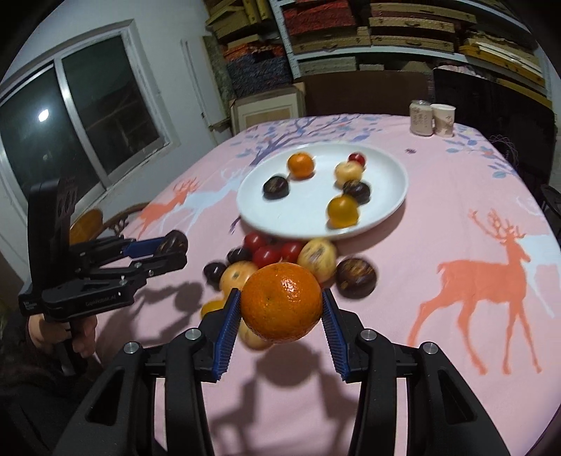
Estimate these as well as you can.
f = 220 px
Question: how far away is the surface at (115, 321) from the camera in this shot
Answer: Depth: 236 millimetres.

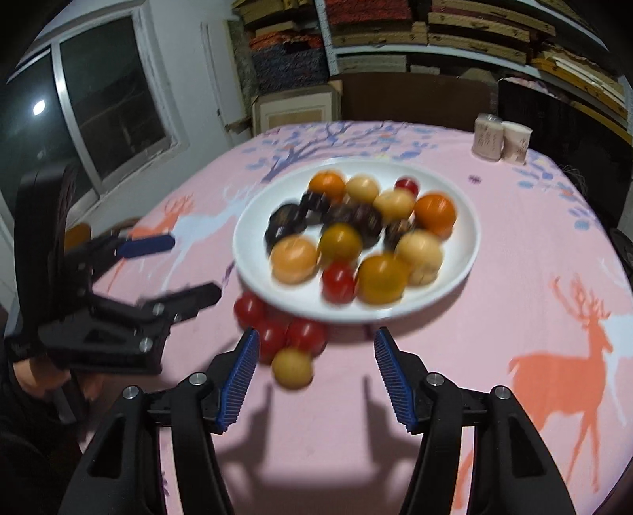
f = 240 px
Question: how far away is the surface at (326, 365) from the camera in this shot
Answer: Depth: 171 millimetres.

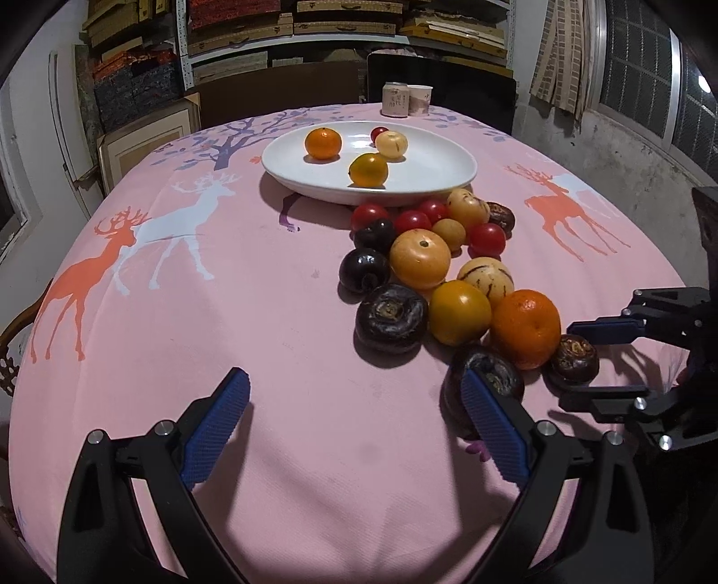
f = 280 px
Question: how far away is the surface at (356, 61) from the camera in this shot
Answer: Depth: 1042 millimetres.

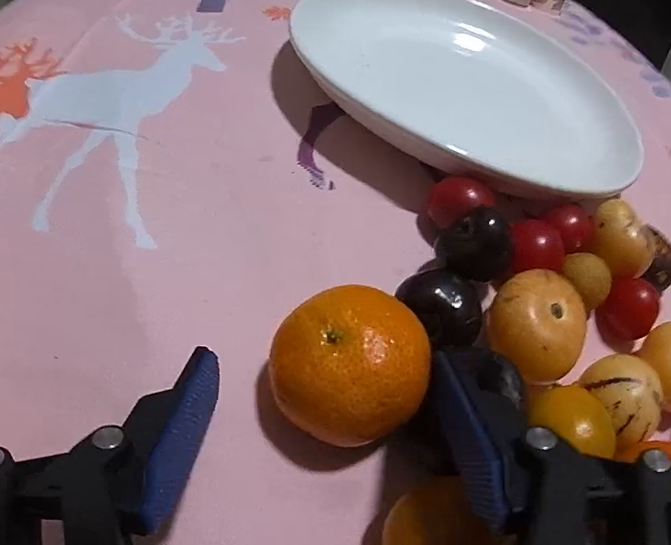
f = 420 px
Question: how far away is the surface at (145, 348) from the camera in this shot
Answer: Depth: 133 millimetres.

